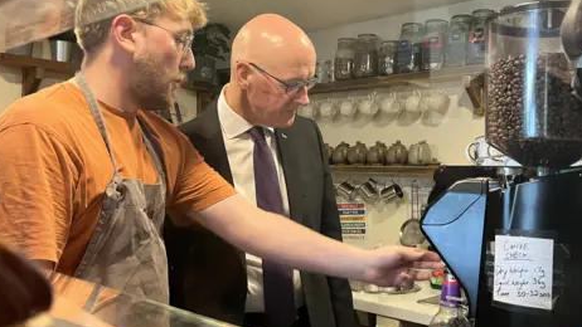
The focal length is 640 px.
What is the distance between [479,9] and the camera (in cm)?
84

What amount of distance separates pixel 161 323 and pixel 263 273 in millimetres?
758

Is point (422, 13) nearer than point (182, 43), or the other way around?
point (182, 43)

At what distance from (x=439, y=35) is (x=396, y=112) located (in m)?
1.21

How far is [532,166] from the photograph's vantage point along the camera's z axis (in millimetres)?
621

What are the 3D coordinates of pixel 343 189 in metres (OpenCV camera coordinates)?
(0.17, 0.09, 2.15)

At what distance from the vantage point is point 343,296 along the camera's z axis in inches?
58.1

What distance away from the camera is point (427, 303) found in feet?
5.82

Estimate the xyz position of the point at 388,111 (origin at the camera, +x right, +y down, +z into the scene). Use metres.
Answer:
(0.35, -0.19, 2.30)

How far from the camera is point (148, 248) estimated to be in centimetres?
80

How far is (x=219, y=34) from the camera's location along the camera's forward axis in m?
1.13

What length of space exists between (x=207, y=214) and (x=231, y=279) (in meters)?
0.13

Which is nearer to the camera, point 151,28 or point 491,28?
point 491,28

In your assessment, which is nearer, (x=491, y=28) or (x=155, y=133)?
(x=491, y=28)

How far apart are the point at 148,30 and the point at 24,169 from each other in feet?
0.81

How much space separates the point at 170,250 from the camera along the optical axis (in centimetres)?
112

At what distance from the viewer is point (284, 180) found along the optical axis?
120 centimetres

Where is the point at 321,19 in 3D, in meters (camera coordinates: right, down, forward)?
(0.05, -0.25, 1.10)

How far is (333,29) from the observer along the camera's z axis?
1164 millimetres

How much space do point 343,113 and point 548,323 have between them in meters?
1.55

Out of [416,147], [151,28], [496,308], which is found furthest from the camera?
[416,147]

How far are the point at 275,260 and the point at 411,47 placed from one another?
544mm

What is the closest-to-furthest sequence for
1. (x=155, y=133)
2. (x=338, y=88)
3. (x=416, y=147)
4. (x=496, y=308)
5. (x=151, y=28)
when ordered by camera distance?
(x=496, y=308) → (x=151, y=28) → (x=155, y=133) → (x=338, y=88) → (x=416, y=147)
